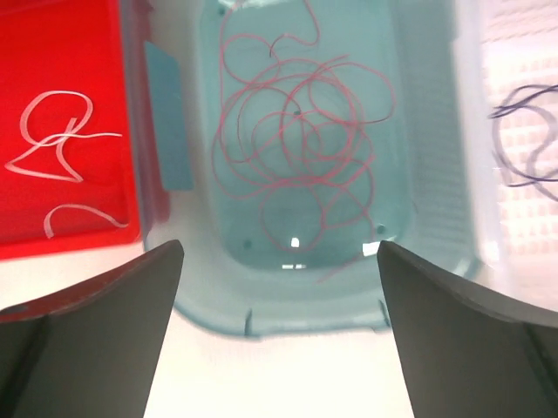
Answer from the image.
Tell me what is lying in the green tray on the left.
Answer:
The left tray is red; white string pieces.
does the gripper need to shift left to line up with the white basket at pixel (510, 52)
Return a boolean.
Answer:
False
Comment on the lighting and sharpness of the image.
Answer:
The image is brightly lit, with washed-out pale areas and a slightly soft focus.
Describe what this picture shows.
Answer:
Two dark gripper fingers reach over a pale translucent bin holding tangled reddish string, with a red tray of white string on the left and dark string on a pale textured surface on the right.
